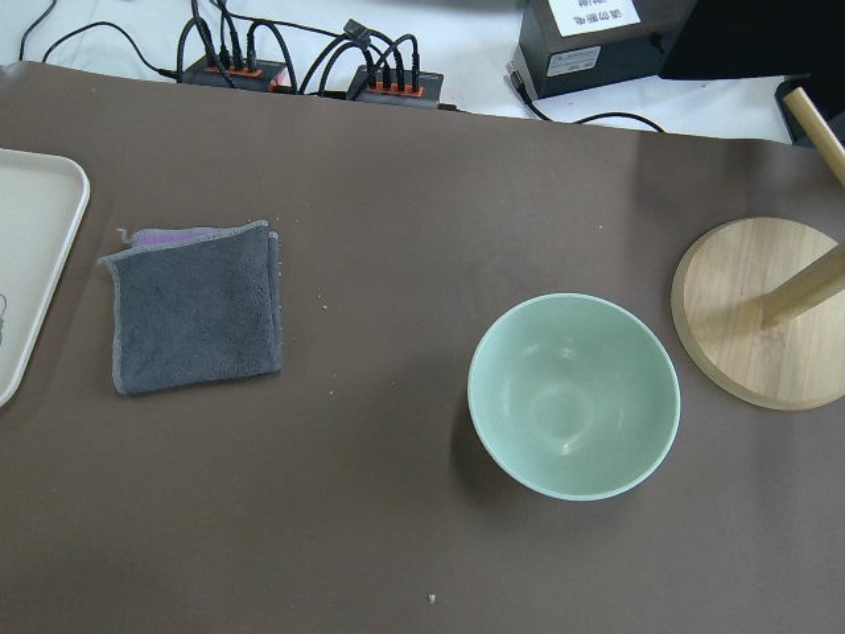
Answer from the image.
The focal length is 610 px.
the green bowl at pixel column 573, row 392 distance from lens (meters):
0.43
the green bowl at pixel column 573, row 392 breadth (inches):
5
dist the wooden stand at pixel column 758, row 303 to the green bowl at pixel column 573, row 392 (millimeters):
156
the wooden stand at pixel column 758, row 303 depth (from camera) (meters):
0.45
